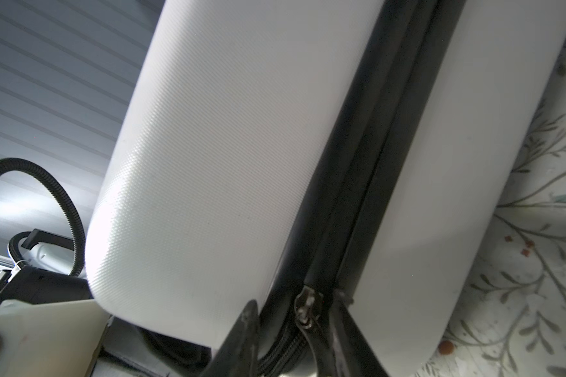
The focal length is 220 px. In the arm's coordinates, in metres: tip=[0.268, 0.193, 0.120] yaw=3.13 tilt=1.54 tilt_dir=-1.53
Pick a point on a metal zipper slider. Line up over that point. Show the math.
Metal zipper slider: at (307, 303)
Spot straight below the gripper: (414, 356)
Error right in the picture: about 0.007 m, ignoring height (the point only appears left of the landing spot because of the viewpoint)
Error up in the picture: about 0.001 m
Picture right, in the arm's axes = (cos(yaw), sin(yaw)) = (cos(3.13), sin(3.13)) = (-1.000, 0.012)
Picture up, in the arm's axes = (-sin(yaw), cos(yaw)) = (-0.012, -1.000)
Move = error right * picture right + error up * picture up = 0.007 * (-1.000, 0.012) + 0.001 * (-0.012, -1.000) = (-0.007, -0.001) m
New position = tip + move = (0.268, 0.193) + (-0.007, -0.001) = (0.261, 0.192) m
Length of the move = sqrt((-0.007)^2 + (-0.001)^2) = 0.007 m
Lined up before moving (within 0.02 m)? 0.007 < 0.02, so yes
